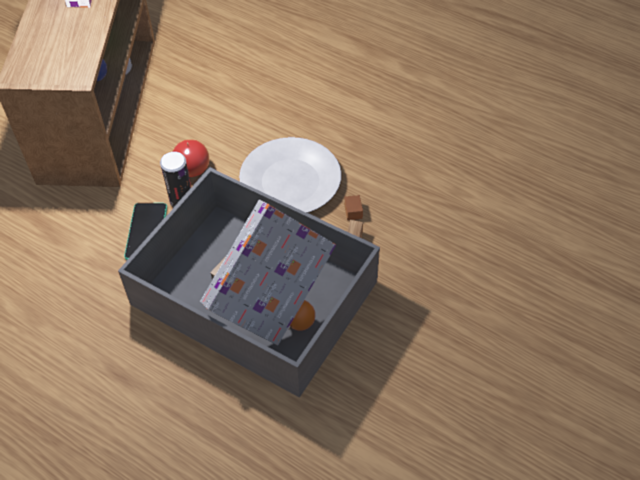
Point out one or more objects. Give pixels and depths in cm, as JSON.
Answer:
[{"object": "block", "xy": [353, 207], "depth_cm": 182.8}, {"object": "plate", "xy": [293, 172], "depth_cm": 192.0}]

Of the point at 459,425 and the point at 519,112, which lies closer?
the point at 459,425

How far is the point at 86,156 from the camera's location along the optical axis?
5.997ft

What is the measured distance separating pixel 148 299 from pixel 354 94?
74.8 cm

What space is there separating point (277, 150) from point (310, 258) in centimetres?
42.9

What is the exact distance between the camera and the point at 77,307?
1722mm

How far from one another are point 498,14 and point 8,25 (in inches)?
50.03

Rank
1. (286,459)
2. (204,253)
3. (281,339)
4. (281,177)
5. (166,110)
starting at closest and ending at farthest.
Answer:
(286,459), (281,339), (204,253), (281,177), (166,110)

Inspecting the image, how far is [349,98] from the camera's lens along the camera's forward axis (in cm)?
206.1

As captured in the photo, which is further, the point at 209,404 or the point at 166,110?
the point at 166,110

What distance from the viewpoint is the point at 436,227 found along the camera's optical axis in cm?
183.0

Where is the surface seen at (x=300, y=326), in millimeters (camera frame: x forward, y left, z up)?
(1645, 37, -165)

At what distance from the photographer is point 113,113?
183.5 centimetres

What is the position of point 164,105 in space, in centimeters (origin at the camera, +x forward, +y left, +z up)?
(205.5, 37.1, 32.1)

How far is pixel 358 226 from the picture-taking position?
1.79 meters

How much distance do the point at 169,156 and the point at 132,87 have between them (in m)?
0.38

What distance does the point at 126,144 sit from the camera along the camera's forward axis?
77.28 inches

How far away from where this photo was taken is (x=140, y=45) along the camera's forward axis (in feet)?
7.09
